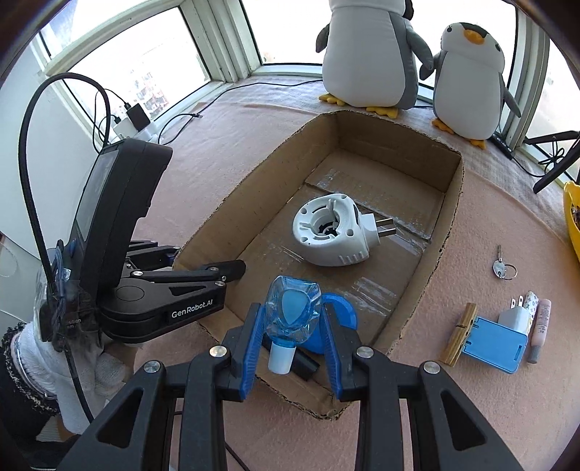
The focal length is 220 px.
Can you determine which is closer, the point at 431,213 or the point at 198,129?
the point at 431,213

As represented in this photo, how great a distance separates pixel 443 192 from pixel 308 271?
0.605 feet

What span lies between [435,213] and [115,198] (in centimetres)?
26.9

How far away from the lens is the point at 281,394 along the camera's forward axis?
0.111 meters

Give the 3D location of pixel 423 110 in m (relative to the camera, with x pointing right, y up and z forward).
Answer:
(0.251, 0.269, 0.308)

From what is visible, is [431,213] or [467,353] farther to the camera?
[431,213]

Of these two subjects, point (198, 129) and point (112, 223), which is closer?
point (112, 223)

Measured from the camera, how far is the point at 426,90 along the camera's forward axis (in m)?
0.309

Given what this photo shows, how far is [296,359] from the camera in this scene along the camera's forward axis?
16.0 centimetres

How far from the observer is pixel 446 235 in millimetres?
135

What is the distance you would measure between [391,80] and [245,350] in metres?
0.399

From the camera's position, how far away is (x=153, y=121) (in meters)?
0.403

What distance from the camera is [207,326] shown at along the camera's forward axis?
14.1 centimetres

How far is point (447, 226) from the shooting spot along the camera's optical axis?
0.468ft

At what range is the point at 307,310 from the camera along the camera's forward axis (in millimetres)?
113

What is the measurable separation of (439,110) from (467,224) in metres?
0.213

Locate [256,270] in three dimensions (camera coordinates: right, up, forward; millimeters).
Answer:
(-34, -18, 219)

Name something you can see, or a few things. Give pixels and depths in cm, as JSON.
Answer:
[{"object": "cardboard box", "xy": [445, 230], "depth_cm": 14.4}, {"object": "blue refill bottle", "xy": [293, 317], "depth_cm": 11.3}]
